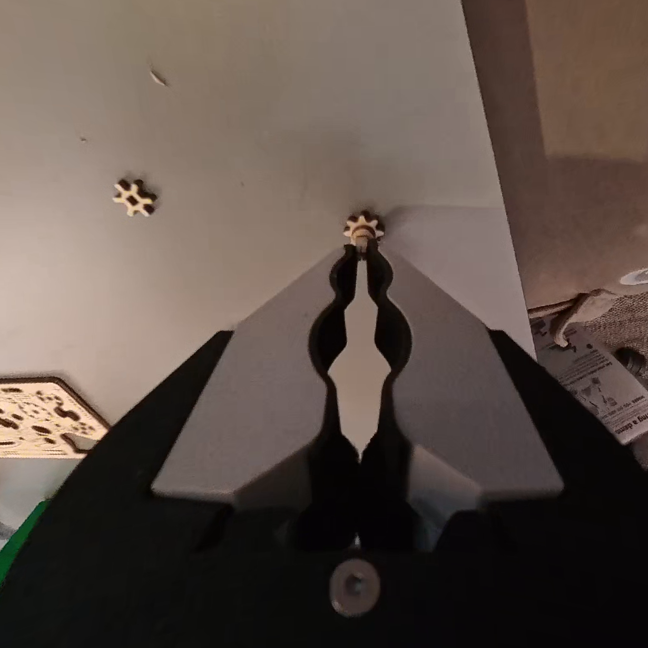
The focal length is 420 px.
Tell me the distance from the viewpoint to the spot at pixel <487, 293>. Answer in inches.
Depth: 6.5 inches.
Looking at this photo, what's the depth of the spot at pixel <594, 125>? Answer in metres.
The camera is 0.146 metres from the spot at pixel <594, 125>.
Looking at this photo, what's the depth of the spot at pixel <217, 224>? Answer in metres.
0.169 metres from the camera.
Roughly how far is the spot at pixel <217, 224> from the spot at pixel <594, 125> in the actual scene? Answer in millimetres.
150 millimetres
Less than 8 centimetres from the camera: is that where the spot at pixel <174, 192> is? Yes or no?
no
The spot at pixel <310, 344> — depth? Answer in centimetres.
It's about 9.3 centimetres away.
